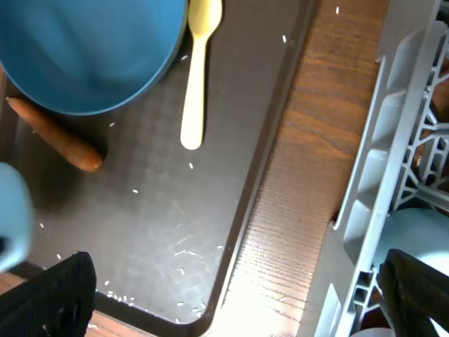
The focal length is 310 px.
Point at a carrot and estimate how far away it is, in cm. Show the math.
Position in the image: (56, 138)
Edge pixels: (46, 142), (60, 123)
Size in pixels = √((60 − 46)² + (142 − 123)²) = 24 px
True size ≈ 2.5 cm
Distance = focal length × true size / size in pixels = 310 × 2.5 / 24 = 32.3 cm
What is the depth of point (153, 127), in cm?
31.8
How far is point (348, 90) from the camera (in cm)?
28.1
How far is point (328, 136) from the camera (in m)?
0.289
